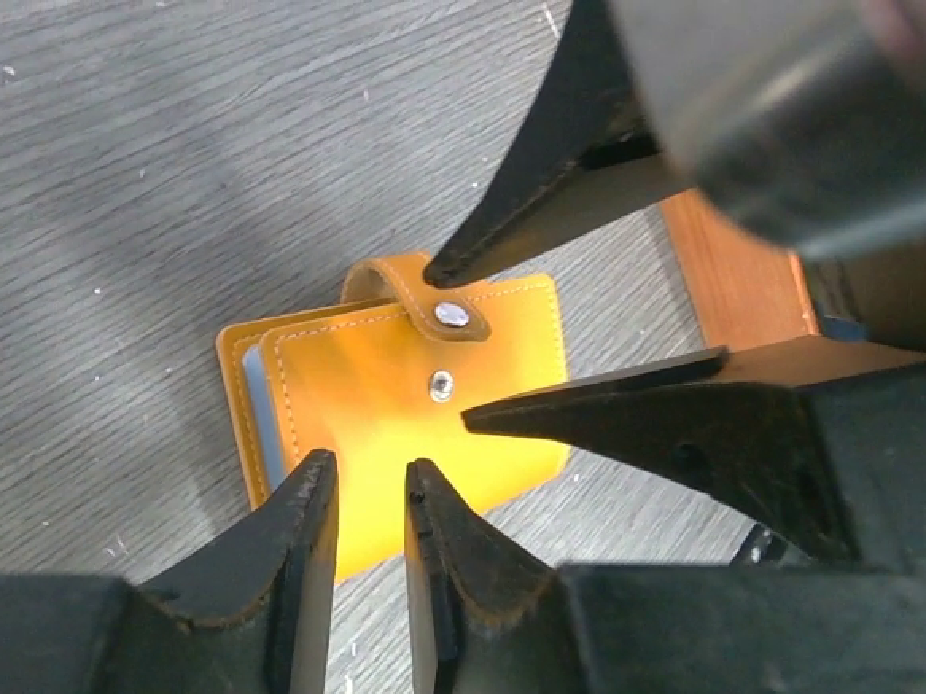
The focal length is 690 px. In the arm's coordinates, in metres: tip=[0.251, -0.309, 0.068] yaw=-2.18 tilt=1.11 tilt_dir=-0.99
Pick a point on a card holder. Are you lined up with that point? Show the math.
Card holder: pixel (357, 374)
Where the gripper would land if lowered straight down: (366, 468)
Gap right in the image ≈ 0.013 m
Gap up in the image ≈ 0.024 m
Image right, in the arm's axes = (cos(yaw), sin(yaw)) = (cos(-2.18), sin(-2.18)) = (-0.572, -0.820)
Image up, in the arm's axes = (-sin(yaw), cos(yaw)) = (0.820, -0.572)
Move = gap right × image right + gap up × image up = 0.013 × (-0.572, -0.820) + 0.024 × (0.820, -0.572) = (0.012, -0.024) m
New position = tip + move = (0.251, -0.309) + (0.012, -0.024) = (0.263, -0.333) m
Length of the move = √(0.012² + (-0.024)²) = 0.027 m
Lined up (within 0.02 m)? 0.027 ≥ 0.02, so no
